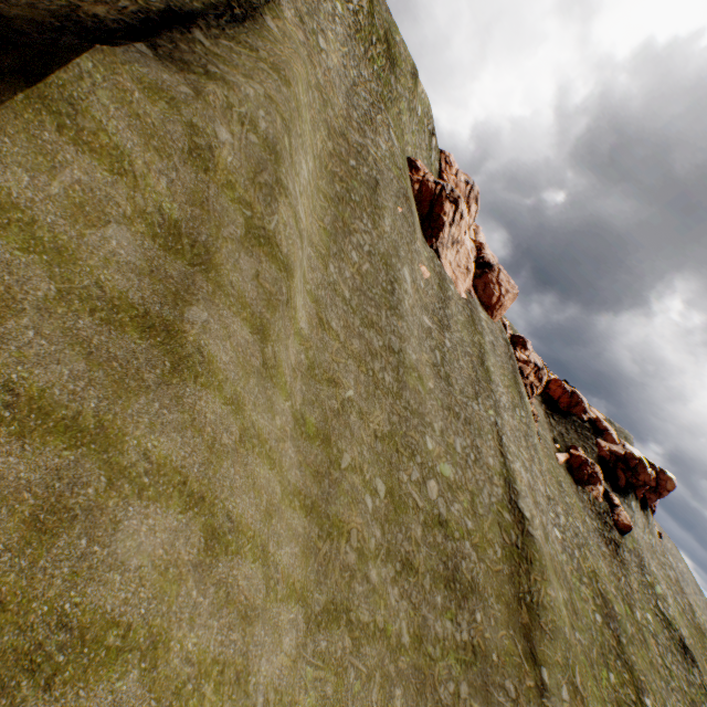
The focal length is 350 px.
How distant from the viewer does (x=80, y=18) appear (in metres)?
13.9

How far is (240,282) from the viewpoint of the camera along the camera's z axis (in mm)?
13312

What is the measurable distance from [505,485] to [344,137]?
34288 millimetres

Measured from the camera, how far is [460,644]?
802 inches

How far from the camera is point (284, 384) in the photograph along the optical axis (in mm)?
15602

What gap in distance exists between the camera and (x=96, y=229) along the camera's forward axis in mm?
9492

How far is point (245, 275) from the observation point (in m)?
13.7

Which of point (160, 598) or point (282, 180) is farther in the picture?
point (282, 180)

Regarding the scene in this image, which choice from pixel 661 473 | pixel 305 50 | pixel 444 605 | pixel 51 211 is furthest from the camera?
pixel 661 473

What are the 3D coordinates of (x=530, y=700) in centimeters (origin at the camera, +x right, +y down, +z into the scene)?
(1100, 2155, 2192)

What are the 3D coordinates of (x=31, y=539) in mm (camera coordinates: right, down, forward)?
(-6056, 3501, 6648)

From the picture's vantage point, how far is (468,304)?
45531 millimetres

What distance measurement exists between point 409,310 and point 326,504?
18.7m

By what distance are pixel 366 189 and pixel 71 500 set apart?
98.7 feet

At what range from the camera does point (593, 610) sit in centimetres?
3622

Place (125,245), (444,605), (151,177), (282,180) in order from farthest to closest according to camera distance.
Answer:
(444,605) → (282,180) → (151,177) → (125,245)

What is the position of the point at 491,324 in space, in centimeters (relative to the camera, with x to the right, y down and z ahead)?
(1904, -405, 4894)

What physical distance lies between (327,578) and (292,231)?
15590 millimetres

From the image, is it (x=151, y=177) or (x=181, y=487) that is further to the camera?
(x=151, y=177)

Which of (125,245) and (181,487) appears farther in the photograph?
(125,245)

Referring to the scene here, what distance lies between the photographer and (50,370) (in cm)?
779

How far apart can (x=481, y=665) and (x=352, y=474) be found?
1412 cm

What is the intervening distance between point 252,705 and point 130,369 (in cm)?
979
